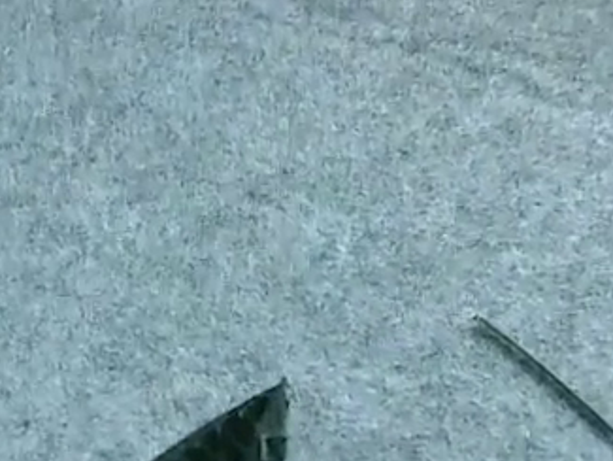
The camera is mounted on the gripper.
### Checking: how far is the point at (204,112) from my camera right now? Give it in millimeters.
The camera is 235 millimeters from the point at (204,112).

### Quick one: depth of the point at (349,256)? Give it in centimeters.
Close to 20.8 centimeters.

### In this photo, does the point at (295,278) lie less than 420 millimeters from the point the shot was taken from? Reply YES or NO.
YES

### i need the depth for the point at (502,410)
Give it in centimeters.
Estimated at 18.6 centimeters.

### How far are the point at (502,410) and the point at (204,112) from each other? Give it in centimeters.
Looks like 11.2 centimeters.

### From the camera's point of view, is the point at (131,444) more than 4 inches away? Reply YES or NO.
YES

